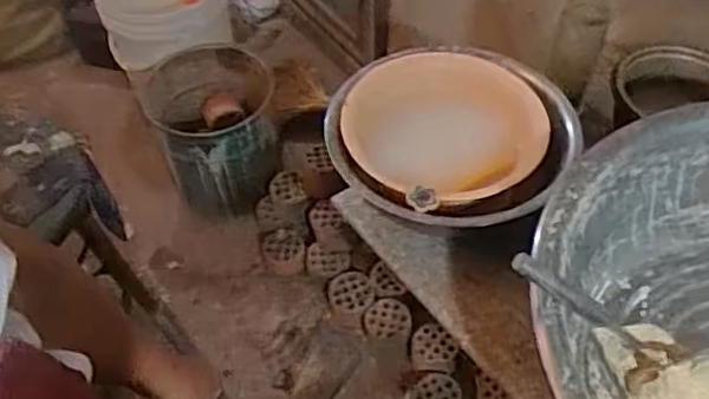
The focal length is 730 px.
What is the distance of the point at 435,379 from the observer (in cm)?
146.0

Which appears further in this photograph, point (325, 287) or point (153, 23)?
point (153, 23)

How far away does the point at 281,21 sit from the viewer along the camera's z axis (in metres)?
2.197

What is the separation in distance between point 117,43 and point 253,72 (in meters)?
0.378

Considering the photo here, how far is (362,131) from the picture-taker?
3.379ft

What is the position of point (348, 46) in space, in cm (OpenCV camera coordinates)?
(-1.9, -43.7, 207.7)

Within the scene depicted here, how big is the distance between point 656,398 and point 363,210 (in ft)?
1.409

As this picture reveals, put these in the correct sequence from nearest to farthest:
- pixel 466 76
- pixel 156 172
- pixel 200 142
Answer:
pixel 466 76 < pixel 200 142 < pixel 156 172

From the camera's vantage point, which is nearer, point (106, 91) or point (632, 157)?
point (632, 157)

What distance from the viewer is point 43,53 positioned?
2218 millimetres

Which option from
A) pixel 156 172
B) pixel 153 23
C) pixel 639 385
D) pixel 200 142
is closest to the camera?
pixel 639 385

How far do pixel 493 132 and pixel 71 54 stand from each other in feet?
5.318

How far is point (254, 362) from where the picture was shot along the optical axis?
5.064ft

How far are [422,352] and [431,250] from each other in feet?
1.992

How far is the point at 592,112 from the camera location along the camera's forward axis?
1070mm

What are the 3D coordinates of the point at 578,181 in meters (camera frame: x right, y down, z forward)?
(0.243, -0.020, 0.788)

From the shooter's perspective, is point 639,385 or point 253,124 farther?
point 253,124

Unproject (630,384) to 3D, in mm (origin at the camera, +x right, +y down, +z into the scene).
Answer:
(312, 209, 822)

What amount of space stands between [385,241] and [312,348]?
642 mm

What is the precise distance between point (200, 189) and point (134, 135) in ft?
1.594

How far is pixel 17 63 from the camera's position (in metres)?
2.176

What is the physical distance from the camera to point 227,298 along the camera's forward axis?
168.0 cm

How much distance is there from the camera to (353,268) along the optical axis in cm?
159.1
